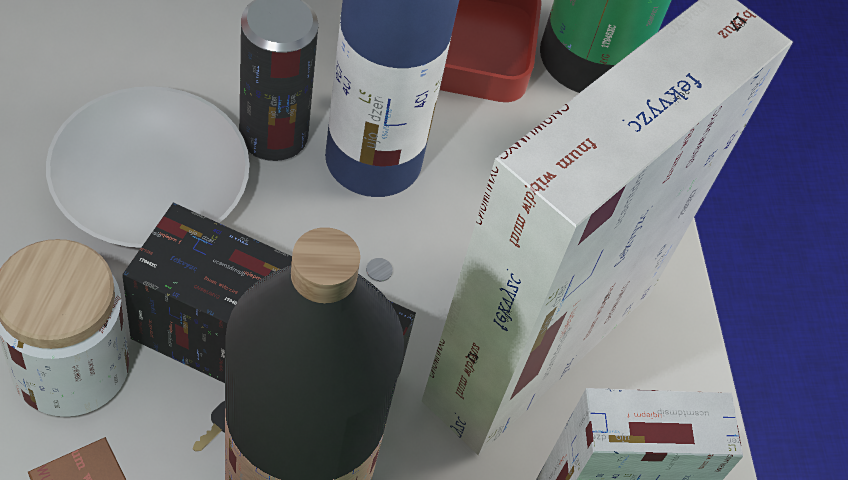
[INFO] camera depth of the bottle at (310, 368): 23 inches
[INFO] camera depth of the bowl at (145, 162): 37 inches
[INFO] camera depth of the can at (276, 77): 34 inches
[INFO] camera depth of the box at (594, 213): 24 inches
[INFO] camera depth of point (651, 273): 34 inches
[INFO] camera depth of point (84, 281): 30 inches
